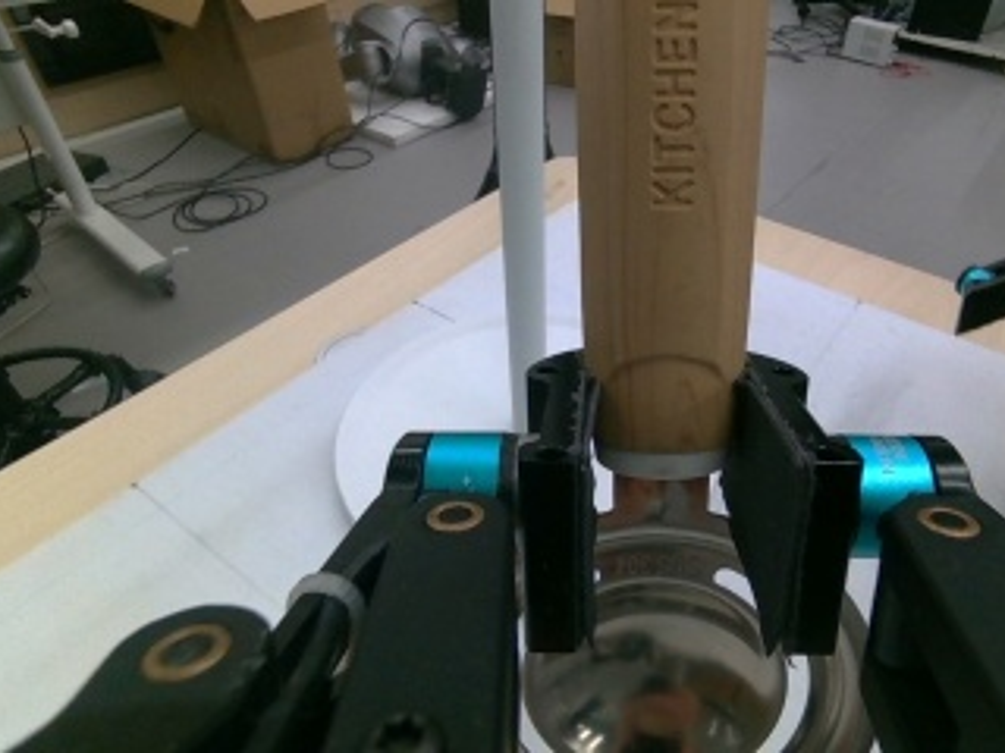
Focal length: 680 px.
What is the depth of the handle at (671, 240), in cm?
8.8
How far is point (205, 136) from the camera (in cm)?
207.8
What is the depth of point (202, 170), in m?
1.908
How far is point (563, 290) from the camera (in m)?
0.493
